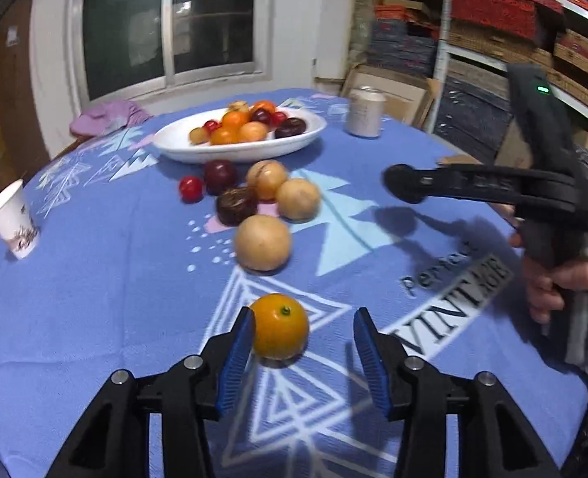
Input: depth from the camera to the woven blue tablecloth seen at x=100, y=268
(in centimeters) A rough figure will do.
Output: 18cm
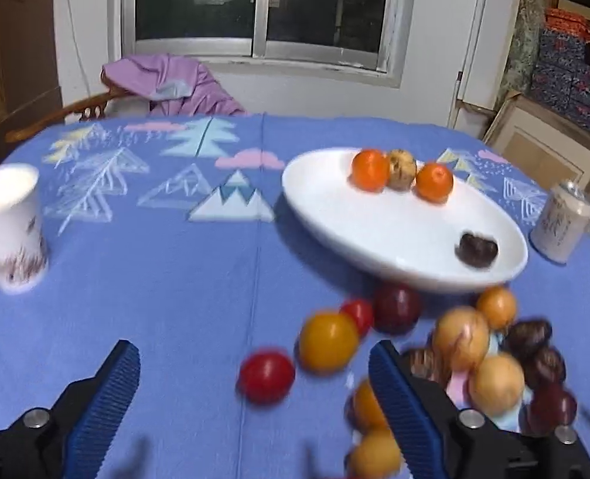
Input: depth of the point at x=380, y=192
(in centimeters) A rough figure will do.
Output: 41cm
